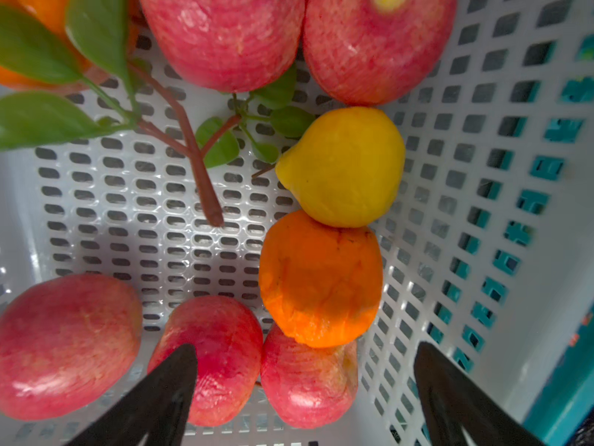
1. Is the orange near (320, 278) more distant from the camera than 20 centimetres? (yes/no)
no
2. Distance of the yellow lemon near (342, 165) from the lens?
10.1 centimetres
3. The surface at (269, 67) — depth?
9.2 centimetres
4. Tell me the distance from the viewpoint to the surface at (42, 239).
15.0 centimetres
5. In this photo, does the surface at (583, 294) lie less than 3 centimetres from the point the shot was taken from? (yes/no)
no
6. Can you measure the orange near (320, 278) to the yellow lemon near (342, 165)?
4.6 centimetres
